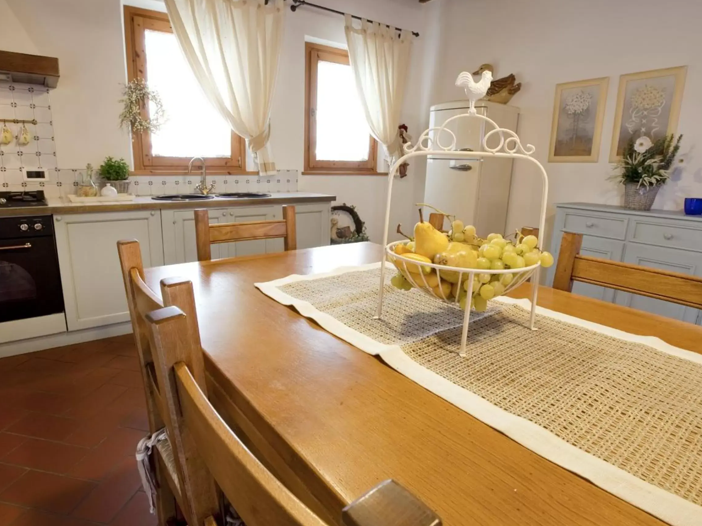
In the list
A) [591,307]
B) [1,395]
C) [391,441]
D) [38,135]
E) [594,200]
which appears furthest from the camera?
[594,200]

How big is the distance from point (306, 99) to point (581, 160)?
244cm

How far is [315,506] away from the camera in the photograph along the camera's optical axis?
53 centimetres

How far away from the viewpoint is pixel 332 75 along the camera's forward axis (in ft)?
13.1

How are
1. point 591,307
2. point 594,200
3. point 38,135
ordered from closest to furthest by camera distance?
point 591,307 < point 38,135 < point 594,200

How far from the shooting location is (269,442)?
62 centimetres

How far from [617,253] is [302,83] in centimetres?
287

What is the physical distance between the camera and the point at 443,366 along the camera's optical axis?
79 cm

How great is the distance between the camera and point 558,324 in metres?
1.04

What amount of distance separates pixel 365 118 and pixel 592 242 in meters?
2.31

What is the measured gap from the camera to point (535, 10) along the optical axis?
3580 mm

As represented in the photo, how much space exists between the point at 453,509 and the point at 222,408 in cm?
47

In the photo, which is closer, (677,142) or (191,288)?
(191,288)

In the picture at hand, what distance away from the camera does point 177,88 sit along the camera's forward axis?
314 cm

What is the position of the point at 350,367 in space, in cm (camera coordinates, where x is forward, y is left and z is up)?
(79, 0, -20)

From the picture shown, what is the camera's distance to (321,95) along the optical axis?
3952 millimetres

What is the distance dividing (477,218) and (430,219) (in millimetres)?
2592

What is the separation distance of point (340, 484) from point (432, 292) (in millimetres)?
446

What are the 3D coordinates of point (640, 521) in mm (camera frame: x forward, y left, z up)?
(474, -322, -290)

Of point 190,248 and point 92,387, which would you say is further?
point 190,248

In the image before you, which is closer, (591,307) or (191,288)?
(191,288)

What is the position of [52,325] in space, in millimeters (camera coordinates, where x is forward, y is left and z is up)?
(2404, 1849, -390)

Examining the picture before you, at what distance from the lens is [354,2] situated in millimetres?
3835
